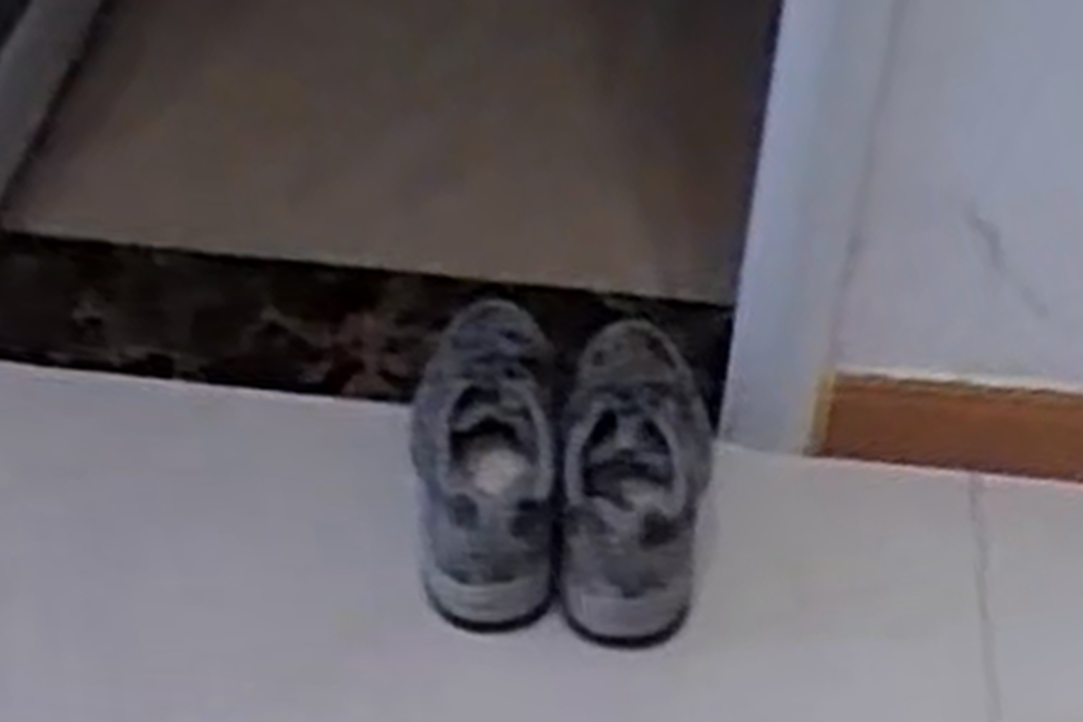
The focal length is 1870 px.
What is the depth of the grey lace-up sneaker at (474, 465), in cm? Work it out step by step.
Edge pixels: (483, 299), (483, 631)
Physical size across the view ≈ 23.0 cm
Apparent size = 631 - 299 = 332 px
Depth = focal length × physical size / apparent size = 1870 × 23.0 / 332 = 129.5 cm
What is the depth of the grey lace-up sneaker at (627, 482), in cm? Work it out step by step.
Edge pixels: (643, 320), (626, 647)
Physical size across the view ≈ 22.9 cm
Apparent size = √((643 - 626)² + (647 - 320)²) = 327 px
Depth = focal length × physical size / apparent size = 1870 × 22.9 / 327 = 131.0 cm
